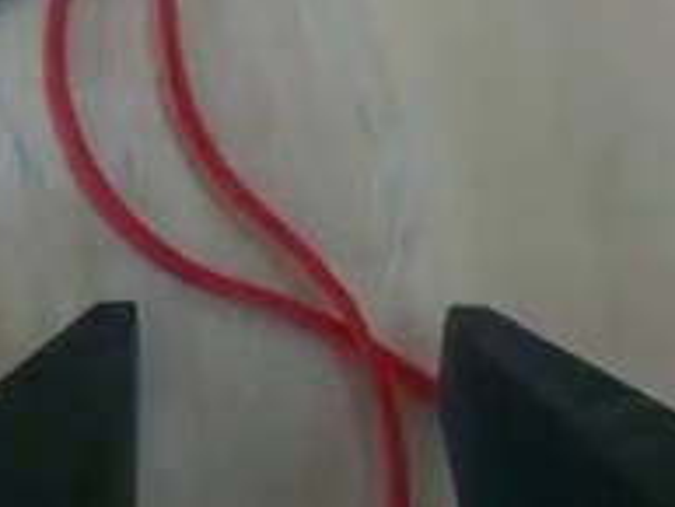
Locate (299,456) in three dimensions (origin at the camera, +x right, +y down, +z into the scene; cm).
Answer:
(-0.4, 2.0, 11.3)

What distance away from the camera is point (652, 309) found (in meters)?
0.12

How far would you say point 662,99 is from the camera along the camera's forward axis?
0.12 meters

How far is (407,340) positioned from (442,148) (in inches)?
0.79

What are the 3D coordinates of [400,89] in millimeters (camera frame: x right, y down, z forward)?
(6, -17, 118)

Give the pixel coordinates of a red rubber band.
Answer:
(176, 43)

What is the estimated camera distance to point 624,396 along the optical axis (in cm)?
8.8

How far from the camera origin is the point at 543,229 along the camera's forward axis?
0.394 ft

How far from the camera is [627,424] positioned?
0.272 ft

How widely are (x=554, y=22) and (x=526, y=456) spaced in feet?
0.17

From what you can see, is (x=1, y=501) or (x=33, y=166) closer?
(x=1, y=501)

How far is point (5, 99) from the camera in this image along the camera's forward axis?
0.11 metres

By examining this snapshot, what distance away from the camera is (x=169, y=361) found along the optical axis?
0.364 ft

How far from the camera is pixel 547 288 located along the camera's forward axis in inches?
4.71

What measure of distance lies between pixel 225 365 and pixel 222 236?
1.3cm

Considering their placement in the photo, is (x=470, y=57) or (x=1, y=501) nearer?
(x=1, y=501)

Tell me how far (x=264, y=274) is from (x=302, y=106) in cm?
1.8

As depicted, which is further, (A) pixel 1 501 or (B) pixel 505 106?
(B) pixel 505 106
